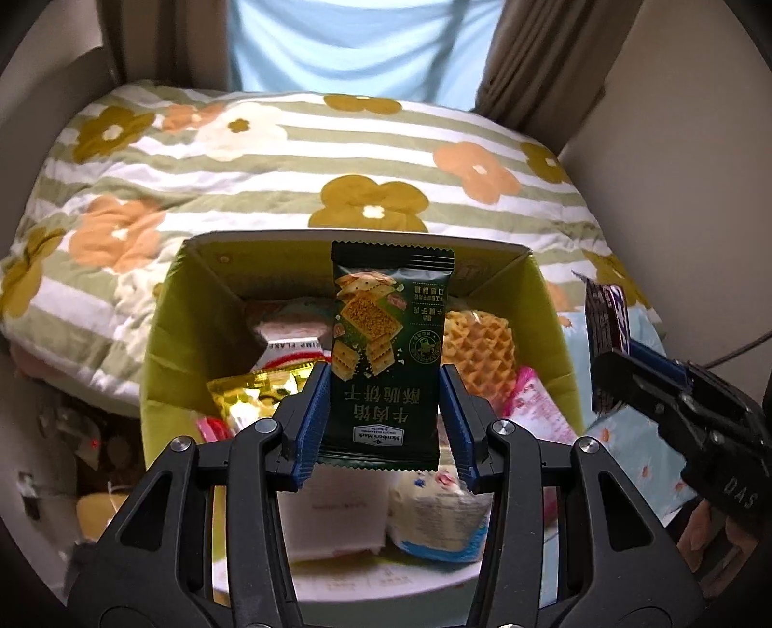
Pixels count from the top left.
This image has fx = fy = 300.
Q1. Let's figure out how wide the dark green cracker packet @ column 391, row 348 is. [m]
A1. Approximately 0.041 m

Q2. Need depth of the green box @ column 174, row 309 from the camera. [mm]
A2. Approximately 176 mm

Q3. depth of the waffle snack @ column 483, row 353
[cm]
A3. Approximately 21.9 cm

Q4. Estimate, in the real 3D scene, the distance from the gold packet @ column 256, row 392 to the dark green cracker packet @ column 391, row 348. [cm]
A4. Approximately 12.1 cm

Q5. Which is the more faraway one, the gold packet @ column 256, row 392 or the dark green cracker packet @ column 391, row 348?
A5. The gold packet

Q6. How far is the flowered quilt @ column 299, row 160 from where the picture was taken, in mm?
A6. Approximately 698 mm

